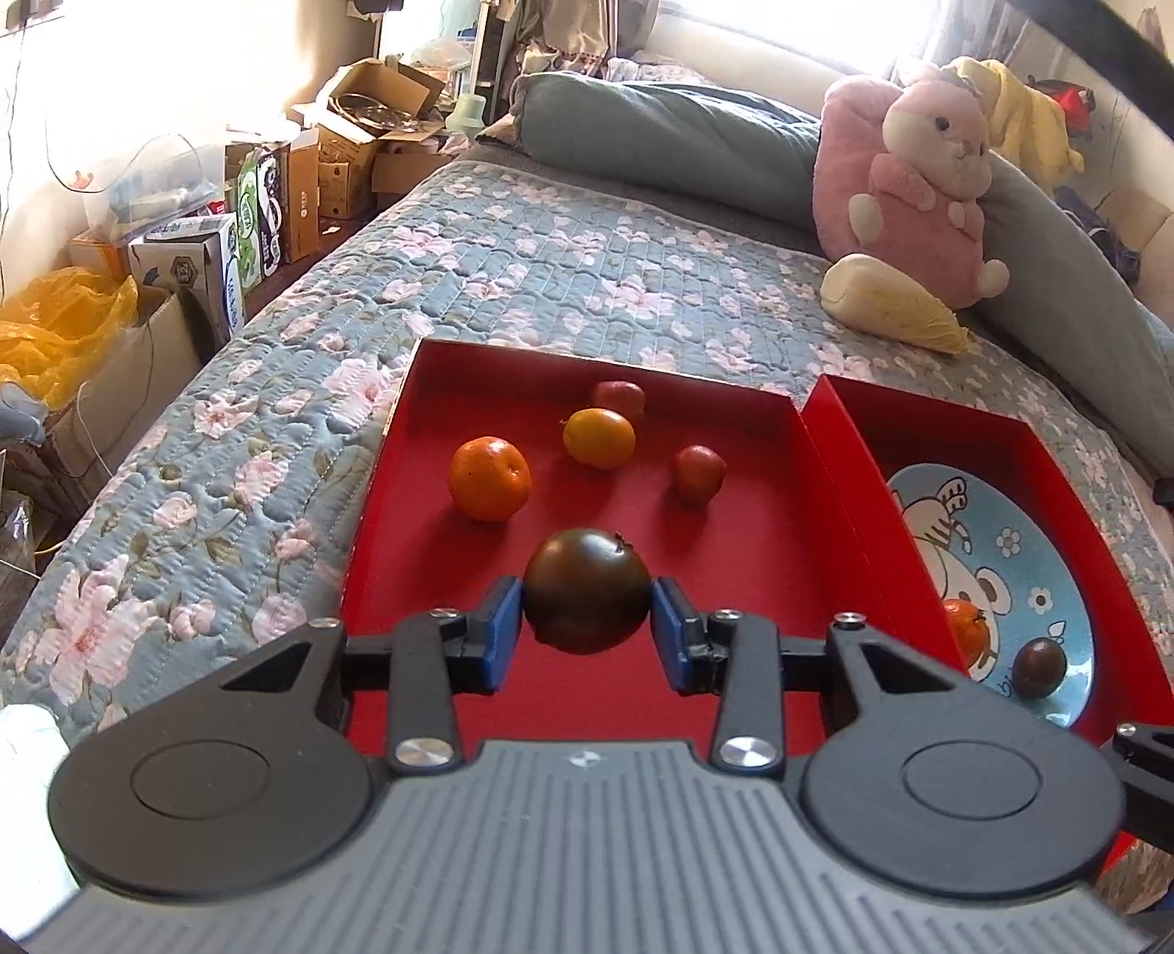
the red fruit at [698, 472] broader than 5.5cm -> no
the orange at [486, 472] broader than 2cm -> yes
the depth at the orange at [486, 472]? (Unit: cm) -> ~24cm
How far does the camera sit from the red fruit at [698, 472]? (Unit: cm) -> ~29cm
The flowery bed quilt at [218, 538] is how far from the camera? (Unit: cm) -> ~21cm
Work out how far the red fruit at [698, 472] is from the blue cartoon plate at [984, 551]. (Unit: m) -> ~0.23m
